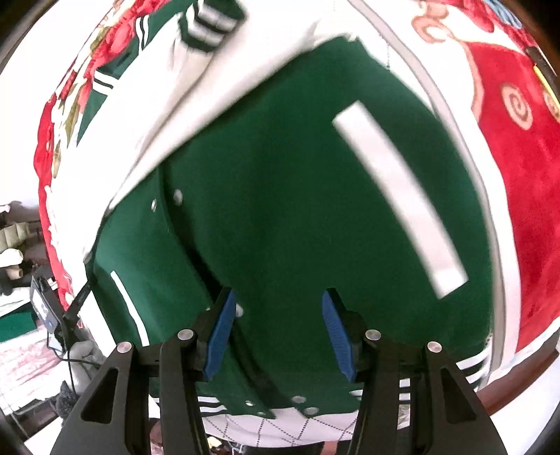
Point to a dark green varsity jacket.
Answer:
[297,217]

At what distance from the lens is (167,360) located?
0.063m

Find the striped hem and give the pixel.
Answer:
(473,364)

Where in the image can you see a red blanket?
(525, 175)
